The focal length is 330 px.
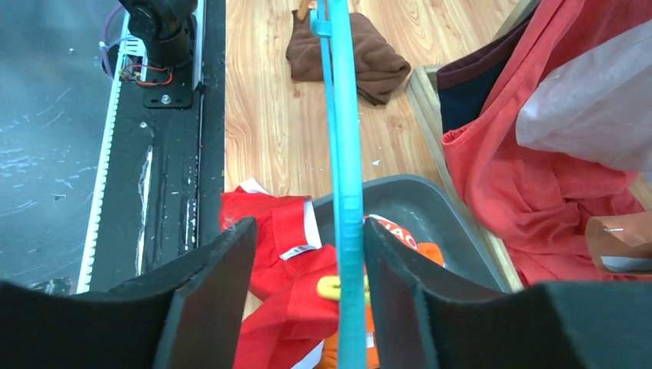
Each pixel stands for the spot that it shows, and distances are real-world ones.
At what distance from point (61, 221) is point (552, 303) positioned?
515mm

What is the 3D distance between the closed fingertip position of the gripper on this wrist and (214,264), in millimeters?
62

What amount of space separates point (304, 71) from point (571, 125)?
0.381 metres

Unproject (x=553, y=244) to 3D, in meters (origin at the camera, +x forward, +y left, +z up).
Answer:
(0.437, -0.308, -0.083)

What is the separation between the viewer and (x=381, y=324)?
0.109 metres

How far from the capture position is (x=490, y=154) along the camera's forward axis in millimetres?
353

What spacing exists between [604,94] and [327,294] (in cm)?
25.6

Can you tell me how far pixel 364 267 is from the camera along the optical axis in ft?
0.460

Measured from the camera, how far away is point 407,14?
669 mm

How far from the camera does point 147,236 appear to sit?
0.418 m

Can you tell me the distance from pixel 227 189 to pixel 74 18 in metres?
0.410

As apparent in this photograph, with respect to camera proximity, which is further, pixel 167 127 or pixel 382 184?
pixel 167 127

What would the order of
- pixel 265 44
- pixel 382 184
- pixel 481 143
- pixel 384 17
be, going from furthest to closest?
pixel 384 17 → pixel 265 44 → pixel 382 184 → pixel 481 143

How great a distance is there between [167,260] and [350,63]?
362 millimetres

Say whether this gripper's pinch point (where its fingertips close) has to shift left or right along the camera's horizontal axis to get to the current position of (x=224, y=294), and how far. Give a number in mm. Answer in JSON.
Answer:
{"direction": "left", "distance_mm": 25}

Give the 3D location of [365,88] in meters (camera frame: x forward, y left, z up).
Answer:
(0.533, -0.069, 0.152)

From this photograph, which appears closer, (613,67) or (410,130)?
(613,67)

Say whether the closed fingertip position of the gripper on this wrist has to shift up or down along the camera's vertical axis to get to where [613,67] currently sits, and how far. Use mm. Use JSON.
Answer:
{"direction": "up", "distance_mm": 103}

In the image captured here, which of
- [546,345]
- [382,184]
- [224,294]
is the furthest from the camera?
[382,184]

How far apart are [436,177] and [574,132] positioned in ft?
0.714

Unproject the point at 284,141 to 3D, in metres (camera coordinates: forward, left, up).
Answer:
(0.505, 0.059, 0.063)

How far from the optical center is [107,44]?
20.99 inches

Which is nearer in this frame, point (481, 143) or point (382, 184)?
point (481, 143)

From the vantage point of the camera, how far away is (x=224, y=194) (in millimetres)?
437

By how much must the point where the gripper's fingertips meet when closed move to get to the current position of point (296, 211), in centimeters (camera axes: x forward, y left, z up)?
(22.1, 2.4, -1.3)

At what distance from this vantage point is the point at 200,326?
3.24 inches

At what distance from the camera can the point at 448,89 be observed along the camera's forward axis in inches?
14.03
